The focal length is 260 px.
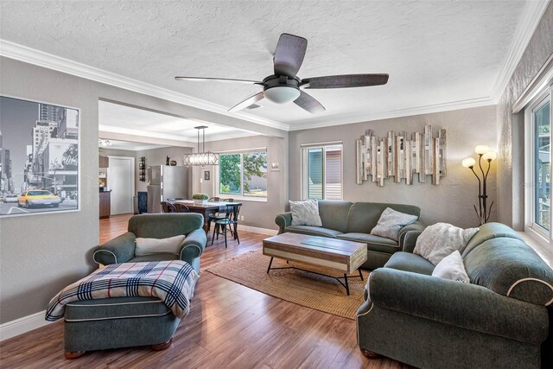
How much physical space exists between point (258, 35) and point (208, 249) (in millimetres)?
3777

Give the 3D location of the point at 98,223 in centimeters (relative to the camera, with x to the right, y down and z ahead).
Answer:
(-190, 42, 277)

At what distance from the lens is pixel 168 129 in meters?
5.93

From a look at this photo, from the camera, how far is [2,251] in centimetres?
216

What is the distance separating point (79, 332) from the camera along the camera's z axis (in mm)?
1890

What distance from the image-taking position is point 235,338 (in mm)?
2143

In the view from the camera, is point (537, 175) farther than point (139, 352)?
Yes

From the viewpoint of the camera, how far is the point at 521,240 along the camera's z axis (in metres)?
1.95

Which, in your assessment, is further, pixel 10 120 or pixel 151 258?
pixel 151 258

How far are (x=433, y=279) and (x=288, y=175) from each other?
431 cm

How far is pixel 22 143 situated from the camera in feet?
7.38

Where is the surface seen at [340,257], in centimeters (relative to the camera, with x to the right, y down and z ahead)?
(69, 78, 276)

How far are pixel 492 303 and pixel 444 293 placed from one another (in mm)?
220

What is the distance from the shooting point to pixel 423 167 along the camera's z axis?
4.20 metres

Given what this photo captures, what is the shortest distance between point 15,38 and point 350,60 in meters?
2.79

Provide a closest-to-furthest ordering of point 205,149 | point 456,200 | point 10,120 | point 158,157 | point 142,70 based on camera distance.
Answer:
point 10,120 → point 142,70 → point 456,200 → point 205,149 → point 158,157

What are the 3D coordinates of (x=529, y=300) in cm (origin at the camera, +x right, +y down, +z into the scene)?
(134, 61, 137)

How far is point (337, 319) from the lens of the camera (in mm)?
2428

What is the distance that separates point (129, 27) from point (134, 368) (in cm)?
245

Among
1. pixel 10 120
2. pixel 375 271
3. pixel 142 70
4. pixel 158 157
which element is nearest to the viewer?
pixel 375 271

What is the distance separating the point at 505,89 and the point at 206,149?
638 centimetres

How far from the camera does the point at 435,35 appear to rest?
2057 millimetres

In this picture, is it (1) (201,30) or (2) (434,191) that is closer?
(1) (201,30)
